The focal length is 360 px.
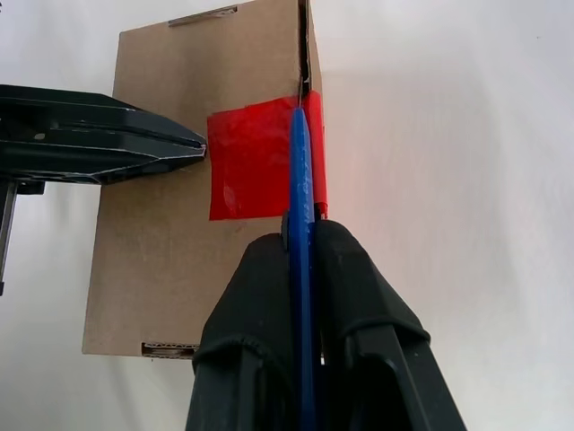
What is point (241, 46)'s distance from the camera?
0.14 m

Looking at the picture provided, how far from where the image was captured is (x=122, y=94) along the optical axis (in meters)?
0.15

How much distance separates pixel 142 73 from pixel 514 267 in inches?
7.77

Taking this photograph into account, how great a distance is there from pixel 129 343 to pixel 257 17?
13.0cm

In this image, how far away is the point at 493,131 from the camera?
0.601 ft

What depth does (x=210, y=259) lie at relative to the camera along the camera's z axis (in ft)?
0.41

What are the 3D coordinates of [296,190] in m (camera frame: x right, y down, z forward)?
(0.004, -0.006, 0.090)

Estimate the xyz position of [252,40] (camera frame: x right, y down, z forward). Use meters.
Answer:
(-0.011, -0.067, 0.136)

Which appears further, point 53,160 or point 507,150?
point 507,150

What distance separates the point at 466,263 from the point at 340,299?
0.14m

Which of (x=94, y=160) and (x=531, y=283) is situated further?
(x=531, y=283)

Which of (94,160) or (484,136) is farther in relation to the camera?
(484,136)

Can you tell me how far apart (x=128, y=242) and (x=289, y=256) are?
0.08 m

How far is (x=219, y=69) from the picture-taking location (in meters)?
0.14

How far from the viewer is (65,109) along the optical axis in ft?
0.38

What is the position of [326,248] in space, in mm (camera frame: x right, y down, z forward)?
(9, 7, 74)

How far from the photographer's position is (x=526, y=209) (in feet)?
0.57

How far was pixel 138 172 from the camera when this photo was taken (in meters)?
0.13

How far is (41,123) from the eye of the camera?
4.54 inches

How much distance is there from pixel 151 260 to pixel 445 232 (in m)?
0.14

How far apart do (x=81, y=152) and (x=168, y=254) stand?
1.78 inches
